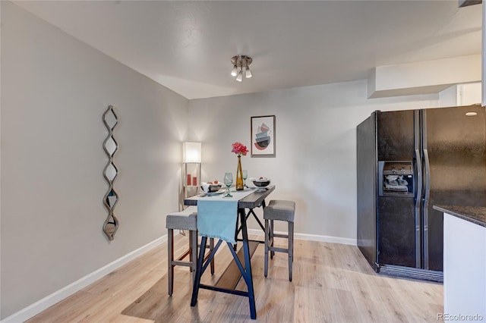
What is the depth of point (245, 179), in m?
2.383
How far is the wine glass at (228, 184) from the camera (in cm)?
198.1
